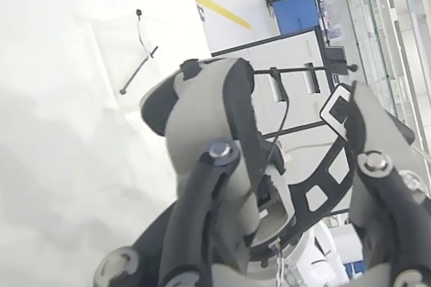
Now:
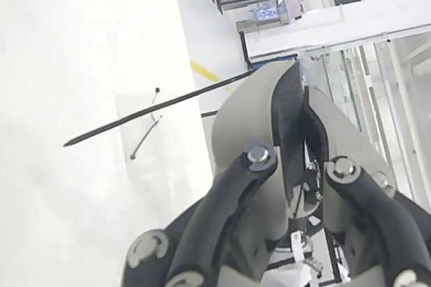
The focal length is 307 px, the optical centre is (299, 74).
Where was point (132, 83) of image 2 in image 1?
[114, 9]
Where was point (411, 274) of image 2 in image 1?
on the gripper
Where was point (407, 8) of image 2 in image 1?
out of view
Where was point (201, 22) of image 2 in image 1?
out of view
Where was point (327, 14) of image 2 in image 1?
out of view
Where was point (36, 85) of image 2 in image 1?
out of view
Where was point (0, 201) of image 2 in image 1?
out of view
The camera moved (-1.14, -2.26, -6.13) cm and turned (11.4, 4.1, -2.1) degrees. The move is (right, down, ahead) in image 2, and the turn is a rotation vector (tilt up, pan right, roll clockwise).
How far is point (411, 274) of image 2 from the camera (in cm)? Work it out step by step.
Match in image 1: it moves with the camera, so can't triangulate
Estimated depth ≈ 6.2 cm
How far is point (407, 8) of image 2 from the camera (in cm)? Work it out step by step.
Match in image 1: out of view, so can't triangulate
Estimated depth ≈ 347.4 cm
